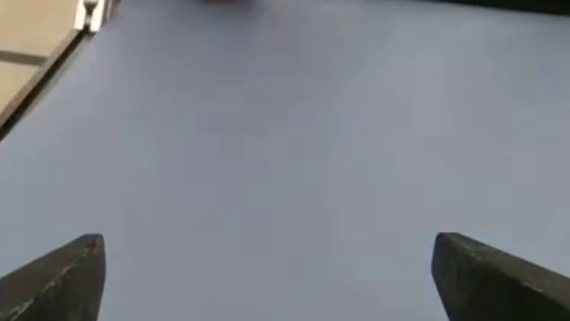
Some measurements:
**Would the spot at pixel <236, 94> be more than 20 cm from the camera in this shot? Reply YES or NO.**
YES

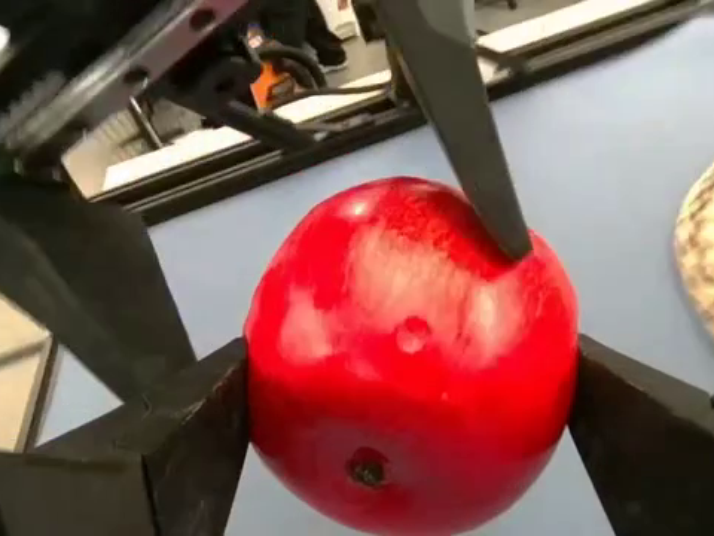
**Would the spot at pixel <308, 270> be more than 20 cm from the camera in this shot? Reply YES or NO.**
NO

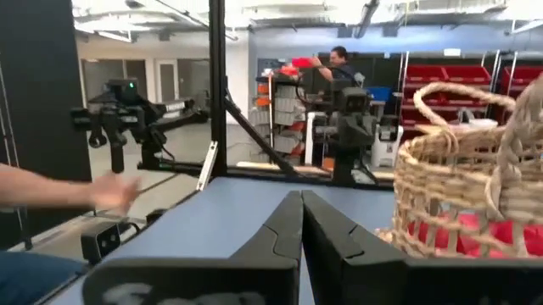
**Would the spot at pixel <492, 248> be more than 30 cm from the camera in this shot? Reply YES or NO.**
NO

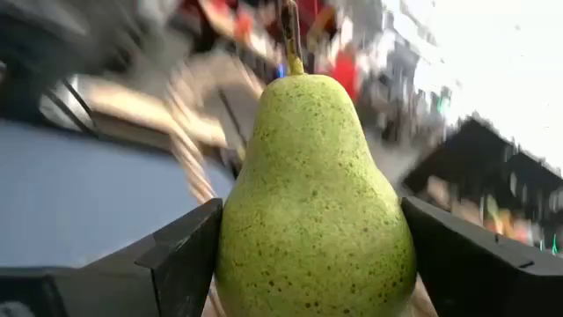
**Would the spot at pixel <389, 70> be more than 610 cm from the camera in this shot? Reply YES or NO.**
NO

